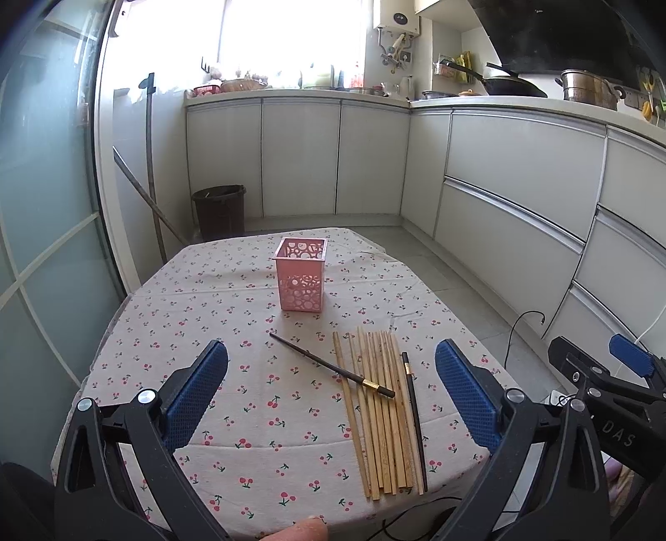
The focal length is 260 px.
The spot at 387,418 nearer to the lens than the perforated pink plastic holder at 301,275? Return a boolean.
true
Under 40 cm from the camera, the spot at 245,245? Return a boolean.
false
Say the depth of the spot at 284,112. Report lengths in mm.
Roughly 1093 mm.
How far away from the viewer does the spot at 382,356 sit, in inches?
Maybe 13.3 in.
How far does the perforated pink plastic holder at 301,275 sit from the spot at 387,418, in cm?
About 23.5 cm, straight-line.
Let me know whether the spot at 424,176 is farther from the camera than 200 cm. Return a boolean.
false
